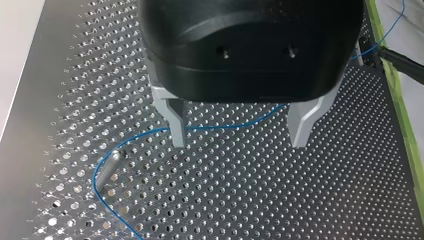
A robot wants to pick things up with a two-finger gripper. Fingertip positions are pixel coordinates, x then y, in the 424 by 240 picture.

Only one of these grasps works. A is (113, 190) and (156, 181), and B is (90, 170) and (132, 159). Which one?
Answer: B

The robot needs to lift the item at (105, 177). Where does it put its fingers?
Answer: [[93, 169], [131, 163]]

